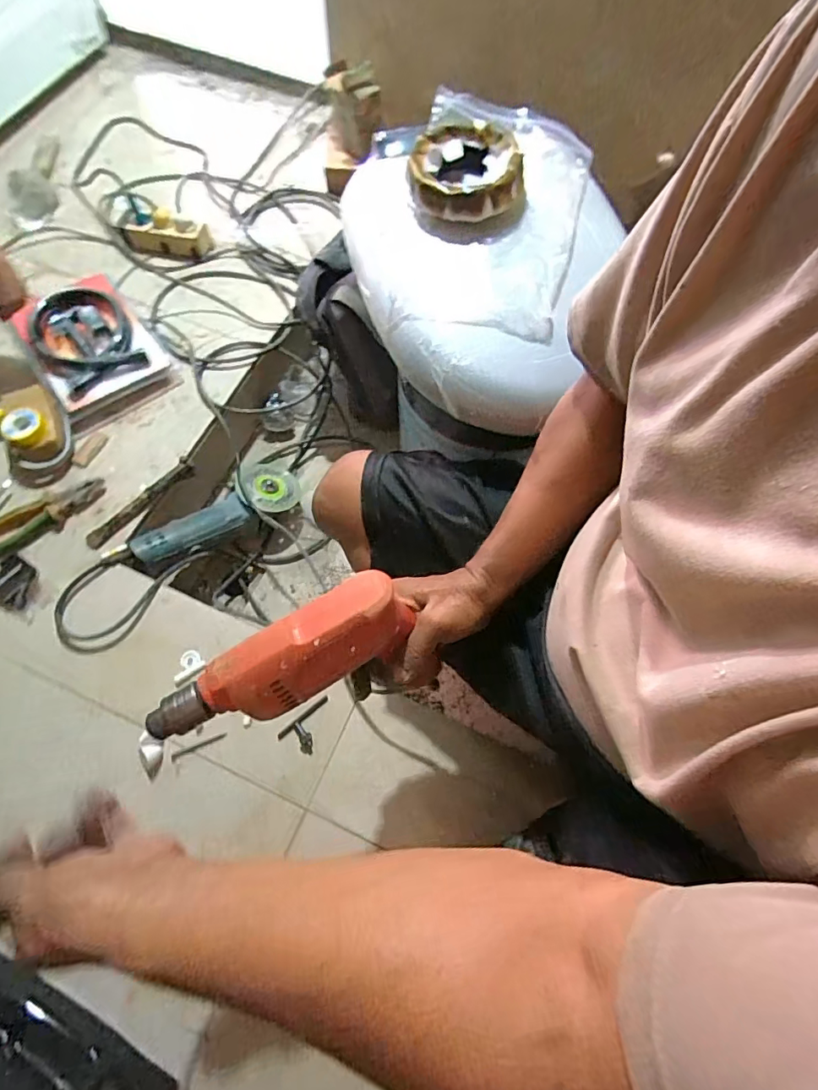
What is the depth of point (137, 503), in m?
0.717
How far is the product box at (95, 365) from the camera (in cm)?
81.1
